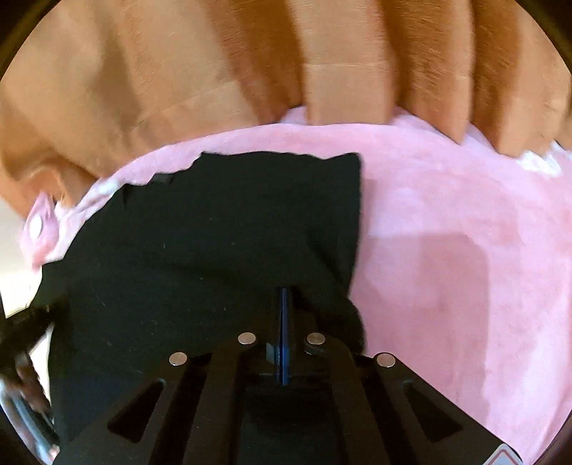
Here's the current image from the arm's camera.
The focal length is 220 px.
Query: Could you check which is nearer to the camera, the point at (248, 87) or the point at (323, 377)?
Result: It's the point at (323, 377).
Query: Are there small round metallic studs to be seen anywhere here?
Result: Yes, there are.
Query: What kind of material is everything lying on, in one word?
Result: Fabric
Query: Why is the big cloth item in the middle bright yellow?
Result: It isn't yellow; it's a very dark, almost black colour.
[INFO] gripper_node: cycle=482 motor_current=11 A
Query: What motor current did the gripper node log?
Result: 11 A
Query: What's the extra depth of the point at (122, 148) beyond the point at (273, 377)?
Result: Looks like 6.3 inches.
